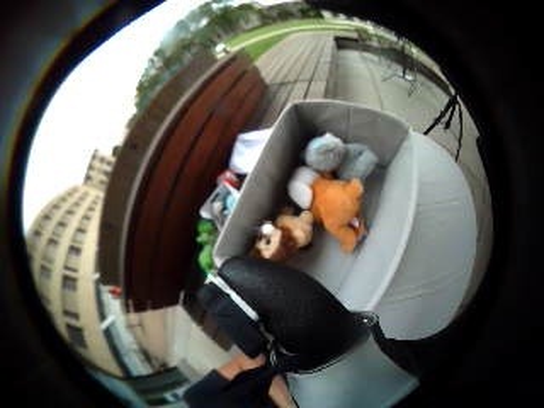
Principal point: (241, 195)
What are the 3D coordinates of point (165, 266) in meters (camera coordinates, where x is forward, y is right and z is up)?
(0.739, -0.511, -0.477)

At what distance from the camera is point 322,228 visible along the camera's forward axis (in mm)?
265

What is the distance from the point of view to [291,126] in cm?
26.7

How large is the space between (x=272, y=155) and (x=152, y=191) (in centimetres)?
68.4

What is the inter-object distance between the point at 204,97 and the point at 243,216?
857 millimetres

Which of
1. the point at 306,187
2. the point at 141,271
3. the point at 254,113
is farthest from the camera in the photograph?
the point at 254,113

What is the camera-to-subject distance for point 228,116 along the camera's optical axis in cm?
85.7

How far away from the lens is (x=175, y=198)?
73.9cm

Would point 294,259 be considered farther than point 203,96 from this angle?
No

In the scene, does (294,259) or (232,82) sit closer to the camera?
(294,259)

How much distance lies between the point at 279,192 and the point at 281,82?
1.328 m

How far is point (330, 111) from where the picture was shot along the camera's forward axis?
0.199 m

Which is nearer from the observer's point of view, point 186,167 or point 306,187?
point 306,187

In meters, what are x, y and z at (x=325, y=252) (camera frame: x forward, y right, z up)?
(0.243, 0.183, -0.125)

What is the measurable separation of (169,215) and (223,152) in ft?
1.802

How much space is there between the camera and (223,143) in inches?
34.55

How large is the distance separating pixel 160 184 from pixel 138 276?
613 mm

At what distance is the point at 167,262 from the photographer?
746 millimetres

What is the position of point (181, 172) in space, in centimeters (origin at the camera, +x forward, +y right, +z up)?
(73.3, -36.0, 13.6)

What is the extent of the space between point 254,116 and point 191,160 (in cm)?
63.1

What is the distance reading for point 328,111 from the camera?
0.663ft

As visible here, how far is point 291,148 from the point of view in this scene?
0.285 m

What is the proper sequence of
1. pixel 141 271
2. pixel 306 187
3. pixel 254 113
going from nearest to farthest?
pixel 306 187, pixel 141 271, pixel 254 113
